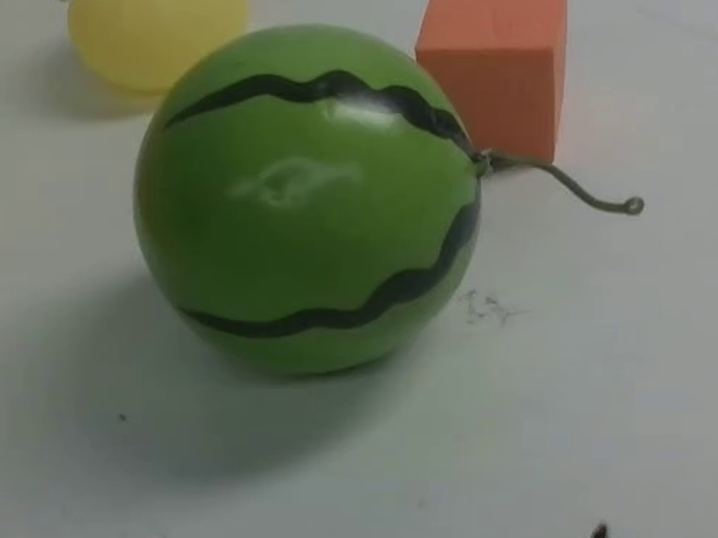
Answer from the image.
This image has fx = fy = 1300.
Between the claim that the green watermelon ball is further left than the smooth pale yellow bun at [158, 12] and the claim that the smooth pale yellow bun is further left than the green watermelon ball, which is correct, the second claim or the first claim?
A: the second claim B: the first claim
A
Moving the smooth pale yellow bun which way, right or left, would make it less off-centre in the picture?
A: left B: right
B
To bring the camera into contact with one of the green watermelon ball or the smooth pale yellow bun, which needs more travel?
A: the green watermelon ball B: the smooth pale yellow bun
B
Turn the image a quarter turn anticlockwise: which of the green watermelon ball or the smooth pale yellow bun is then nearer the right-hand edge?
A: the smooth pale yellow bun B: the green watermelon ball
B
